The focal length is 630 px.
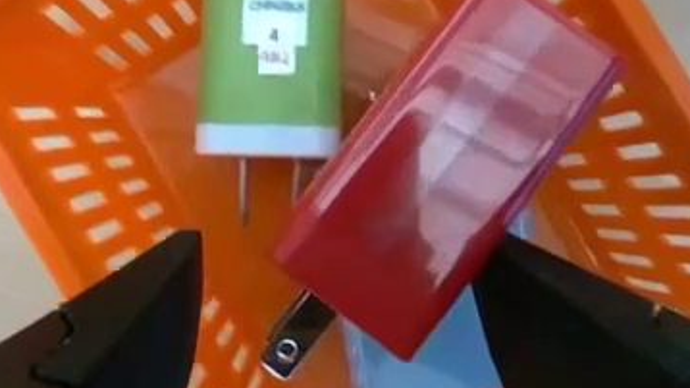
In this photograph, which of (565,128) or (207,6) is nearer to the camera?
(565,128)

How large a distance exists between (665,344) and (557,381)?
18 mm

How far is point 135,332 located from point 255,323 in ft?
0.313

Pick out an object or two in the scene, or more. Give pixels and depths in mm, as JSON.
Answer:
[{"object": "orange bin", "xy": [60, 195], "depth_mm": 113}, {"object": "red charger", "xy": [444, 174], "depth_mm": 92}]

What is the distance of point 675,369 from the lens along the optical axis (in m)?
0.065

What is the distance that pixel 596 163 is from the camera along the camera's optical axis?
5.76 inches

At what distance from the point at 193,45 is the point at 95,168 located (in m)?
0.046

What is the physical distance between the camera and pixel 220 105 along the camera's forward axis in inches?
5.06

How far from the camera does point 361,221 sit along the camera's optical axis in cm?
9.2

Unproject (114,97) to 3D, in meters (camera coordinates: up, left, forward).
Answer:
(0.025, 0.060, 0.156)

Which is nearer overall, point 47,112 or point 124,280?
point 124,280

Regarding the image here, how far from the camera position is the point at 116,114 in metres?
0.154

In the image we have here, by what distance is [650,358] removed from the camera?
0.220 feet

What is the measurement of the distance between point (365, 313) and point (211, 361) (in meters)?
0.055

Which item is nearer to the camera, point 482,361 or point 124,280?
point 124,280

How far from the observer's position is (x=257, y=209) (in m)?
0.164

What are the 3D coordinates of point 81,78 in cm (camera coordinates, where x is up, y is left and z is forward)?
(2.7, 6.1, 14.0)

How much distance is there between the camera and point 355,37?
16.1 cm
